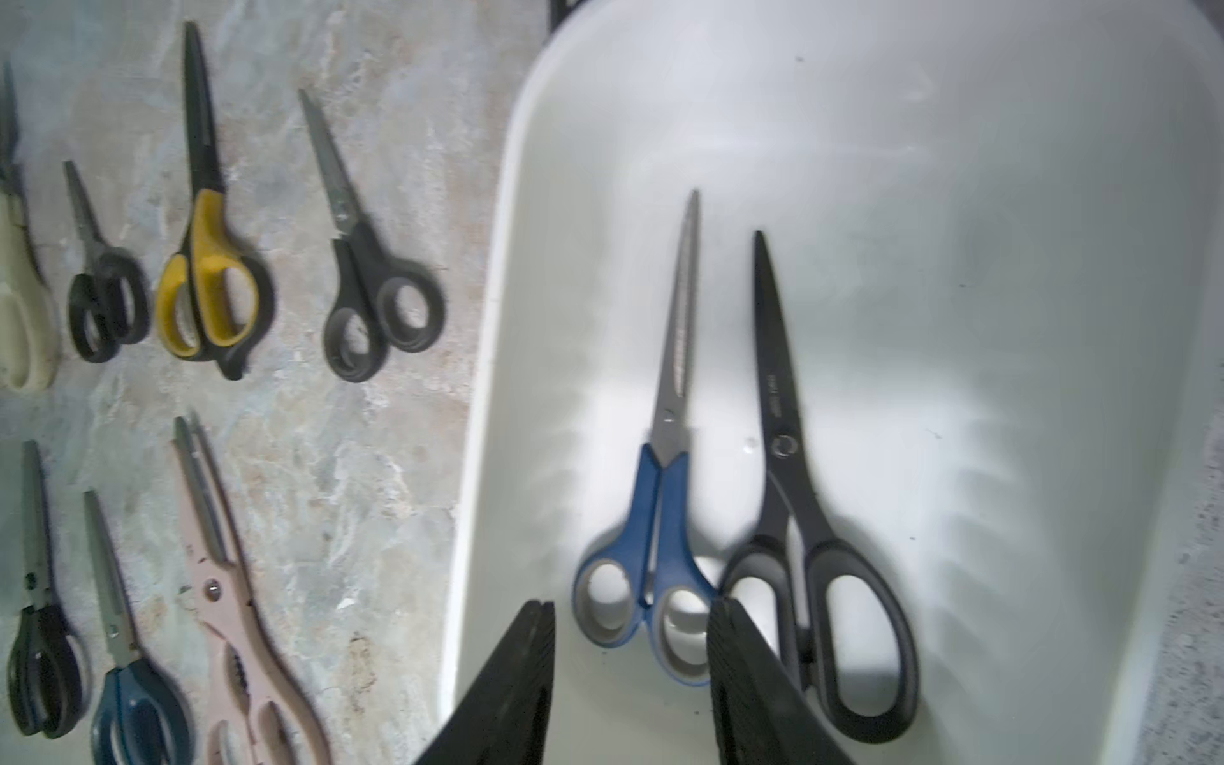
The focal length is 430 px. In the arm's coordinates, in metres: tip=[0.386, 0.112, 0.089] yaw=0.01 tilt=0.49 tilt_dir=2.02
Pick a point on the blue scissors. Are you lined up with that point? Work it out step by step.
Blue scissors: at (660, 487)
Spot straight below the gripper: (665, 513)
Offset right in the image ≈ -0.002 m
Offset up in the image ≈ 0.009 m
Image right, in the arm's axes = (cos(yaw), sin(yaw)) = (cos(0.01), sin(0.01)) = (1.000, 0.010)
Image up, in the arm's axes = (-sin(yaw), cos(yaw)) = (-0.010, 1.000)
Move = offset right · image right + offset up · image up = -0.002 · (1.000, 0.010) + 0.009 · (-0.010, 1.000) = (-0.002, 0.009) m
New position = tip + move = (0.386, 0.112) + (-0.002, 0.009) = (0.384, 0.121) m
Length of the move = √((-0.002)² + 0.009²) = 0.009 m
Lined up (within 0.02 m)? 0.009 < 0.02, so yes
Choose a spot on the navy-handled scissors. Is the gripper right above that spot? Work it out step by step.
Navy-handled scissors: at (138, 715)
Spot straight below the gripper: (665, 513)
Offset right in the image ≈ -0.306 m
Offset up in the image ≈ -0.136 m
Image right, in the arm's axes = (cos(yaw), sin(yaw)) = (cos(0.01), sin(0.01)) = (1.000, 0.010)
Image up, in the arm's axes = (-sin(yaw), cos(yaw)) = (-0.010, 1.000)
Move = offset right · image right + offset up · image up = -0.306 · (1.000, 0.010) + (-0.136) · (-0.010, 1.000) = (-0.305, -0.139) m
New position = tip + move = (0.386, 0.112) + (-0.305, -0.139) = (0.081, -0.027) m
Length of the move = √((-0.305)² + (-0.139)²) = 0.335 m
Lined up (within 0.02 m)? 0.335 ≥ 0.02, so no
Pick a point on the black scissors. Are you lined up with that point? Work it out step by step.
Black scissors: at (376, 277)
Spot straight below the gripper: (665, 513)
Offset right in the image ≈ -0.140 m
Offset up in the image ≈ 0.092 m
Image right, in the arm's axes = (cos(yaw), sin(yaw)) = (cos(0.01), sin(0.01)) = (1.000, 0.010)
Image up, in the arm's axes = (-sin(yaw), cos(yaw)) = (-0.010, 1.000)
Move = offset right · image right + offset up · image up = -0.140 · (1.000, 0.010) + 0.092 · (-0.010, 1.000) = (-0.141, 0.091) m
New position = tip + move = (0.386, 0.112) + (-0.141, 0.091) = (0.245, 0.203) m
Length of the move = √((-0.141)² + 0.091²) = 0.168 m
Lined up (within 0.02 m)? 0.168 ≥ 0.02, so no
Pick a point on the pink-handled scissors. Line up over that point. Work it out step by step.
Pink-handled scissors: at (257, 699)
Spot straight below the gripper: (665, 513)
Offset right in the image ≈ -0.218 m
Offset up in the image ≈ -0.112 m
Image right, in the arm's axes = (cos(yaw), sin(yaw)) = (cos(0.01), sin(0.01)) = (1.000, 0.010)
Image up, in the arm's axes = (-sin(yaw), cos(yaw)) = (-0.010, 1.000)
Move = offset right · image right + offset up · image up = -0.218 · (1.000, 0.010) + (-0.112) · (-0.010, 1.000) = (-0.217, -0.114) m
New position = tip + move = (0.386, 0.112) + (-0.217, -0.114) = (0.169, -0.002) m
Length of the move = √((-0.217)² + (-0.114)²) = 0.245 m
Lined up before the move (within 0.02 m)? 0.245 ≥ 0.02, so no
